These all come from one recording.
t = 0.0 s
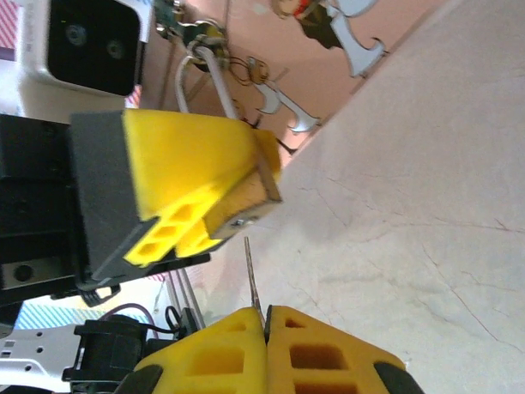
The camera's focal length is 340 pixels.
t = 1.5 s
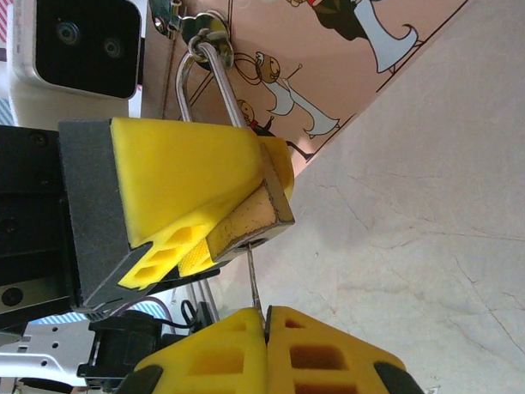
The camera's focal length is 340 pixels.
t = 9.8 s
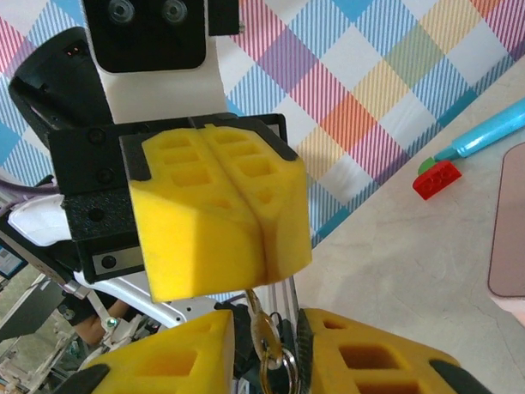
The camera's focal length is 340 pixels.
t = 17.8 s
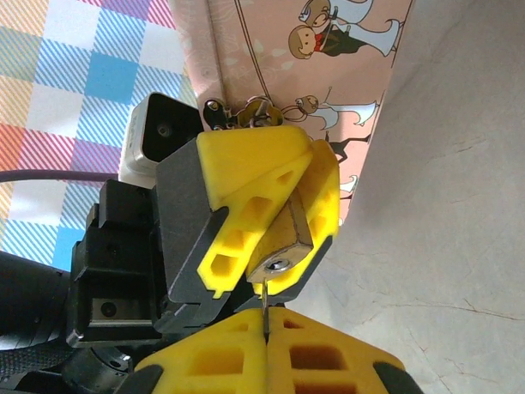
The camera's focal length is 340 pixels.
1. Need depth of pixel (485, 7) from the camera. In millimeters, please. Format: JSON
{"result_mm": 180}
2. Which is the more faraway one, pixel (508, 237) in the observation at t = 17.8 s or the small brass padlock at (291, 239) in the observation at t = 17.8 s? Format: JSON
{"result": "pixel (508, 237) in the observation at t = 17.8 s"}
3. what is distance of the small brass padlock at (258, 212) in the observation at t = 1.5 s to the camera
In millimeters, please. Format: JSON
{"result_mm": 89}
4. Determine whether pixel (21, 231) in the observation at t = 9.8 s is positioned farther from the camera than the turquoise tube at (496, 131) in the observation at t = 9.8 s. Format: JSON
{"result": false}
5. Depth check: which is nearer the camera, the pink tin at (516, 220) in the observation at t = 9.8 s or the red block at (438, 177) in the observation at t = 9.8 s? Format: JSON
{"result": "pink tin"}
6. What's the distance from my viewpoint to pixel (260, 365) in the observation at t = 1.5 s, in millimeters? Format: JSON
{"result_mm": 63}
